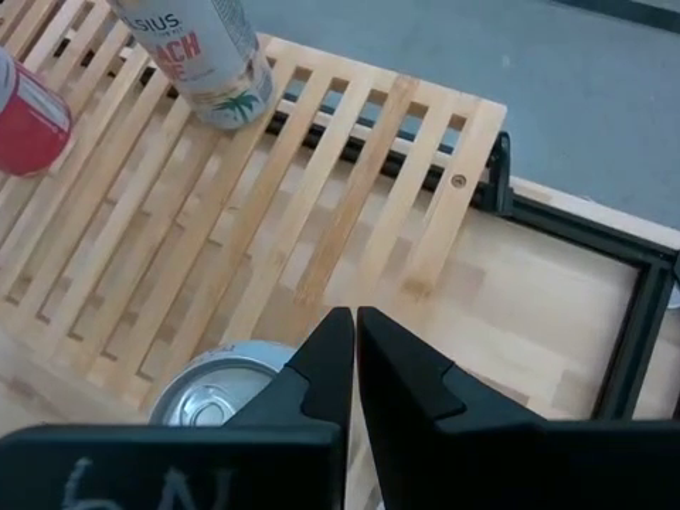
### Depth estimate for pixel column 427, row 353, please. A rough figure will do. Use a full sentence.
Seen from the camera, pixel column 427, row 353 lies at a depth of 8 cm.

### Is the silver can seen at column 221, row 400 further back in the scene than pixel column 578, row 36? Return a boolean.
false

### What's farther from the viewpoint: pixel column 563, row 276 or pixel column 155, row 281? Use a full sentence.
Between pixel column 155, row 281 and pixel column 563, row 276, the one that lies farther from the camera is pixel column 563, row 276.

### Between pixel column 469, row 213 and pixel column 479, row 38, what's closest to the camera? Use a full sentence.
Looking at pixel column 469, row 213 and pixel column 479, row 38, what sits nearer the lens is pixel column 469, row 213.

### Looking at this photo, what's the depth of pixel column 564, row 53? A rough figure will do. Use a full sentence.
In camera coordinates, pixel column 564, row 53 has a depth of 139 cm.

